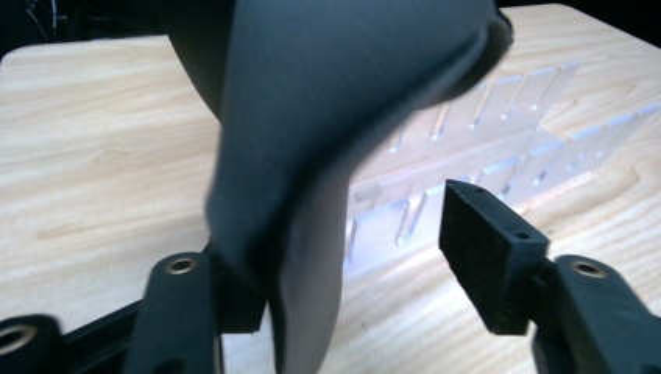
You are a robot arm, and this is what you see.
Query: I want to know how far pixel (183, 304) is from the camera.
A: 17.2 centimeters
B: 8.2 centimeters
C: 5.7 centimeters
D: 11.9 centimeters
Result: C
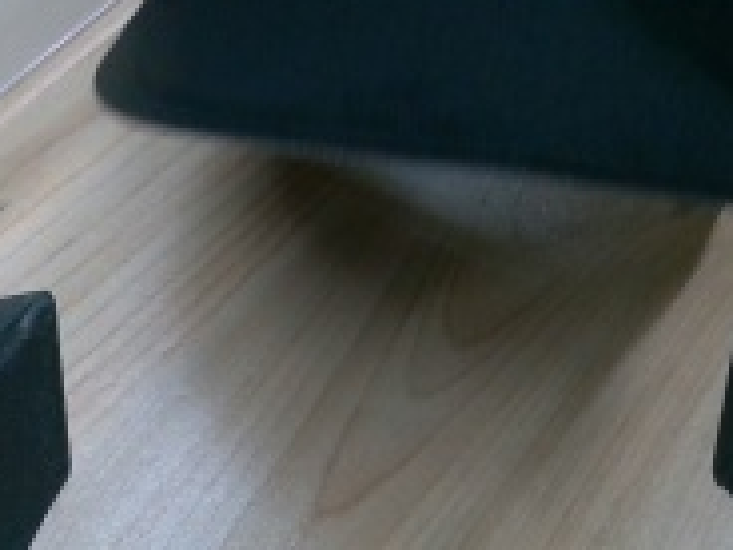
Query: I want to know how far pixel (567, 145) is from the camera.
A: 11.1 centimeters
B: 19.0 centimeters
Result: B
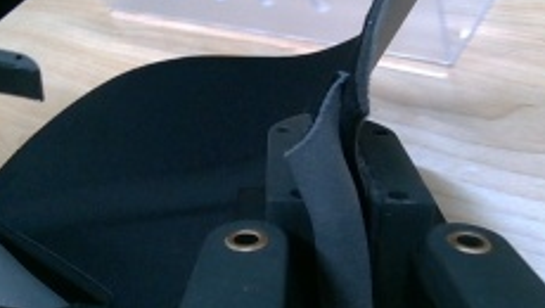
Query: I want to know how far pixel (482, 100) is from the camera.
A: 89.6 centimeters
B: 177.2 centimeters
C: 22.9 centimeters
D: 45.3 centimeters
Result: C
